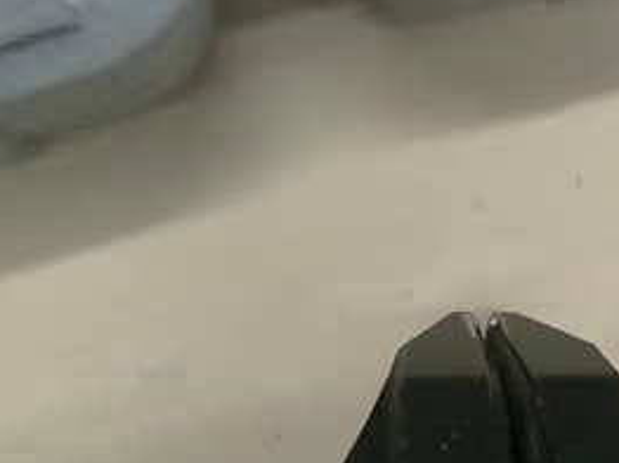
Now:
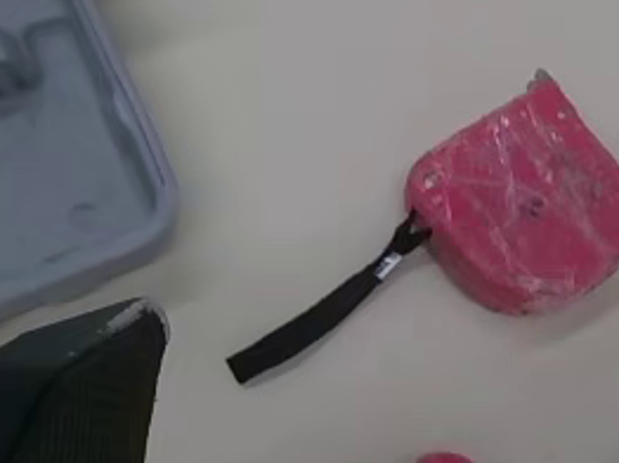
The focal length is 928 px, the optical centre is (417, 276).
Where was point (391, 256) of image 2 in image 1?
out of view
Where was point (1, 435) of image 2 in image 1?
on the gripper
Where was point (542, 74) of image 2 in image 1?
out of view
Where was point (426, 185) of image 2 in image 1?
out of view
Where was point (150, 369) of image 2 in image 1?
on the gripper
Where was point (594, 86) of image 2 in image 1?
out of view
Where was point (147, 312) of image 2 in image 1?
on the gripper
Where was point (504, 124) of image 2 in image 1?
out of view
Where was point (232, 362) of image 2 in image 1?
out of view
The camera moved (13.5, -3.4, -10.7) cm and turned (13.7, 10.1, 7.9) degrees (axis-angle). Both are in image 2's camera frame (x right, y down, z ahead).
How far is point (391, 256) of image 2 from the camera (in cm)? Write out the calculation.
In image 1: out of view, so can't triangulate
Depth by eye ≈ 25.3 cm
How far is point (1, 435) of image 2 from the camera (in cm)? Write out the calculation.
In image 1: it moves with the camera, so can't triangulate
Depth by eye ≈ 6.7 cm
